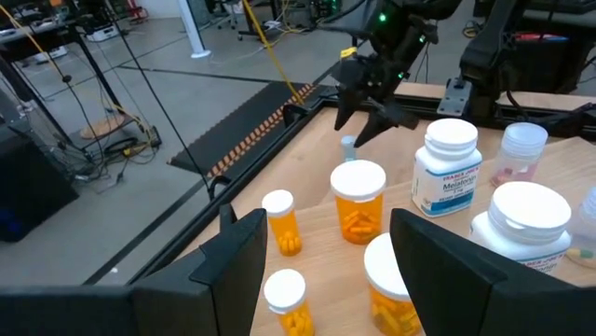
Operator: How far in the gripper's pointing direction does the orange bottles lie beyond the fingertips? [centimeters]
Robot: Roughly 12.0 cm.
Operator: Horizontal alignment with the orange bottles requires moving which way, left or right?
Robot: Going by the photo, right.
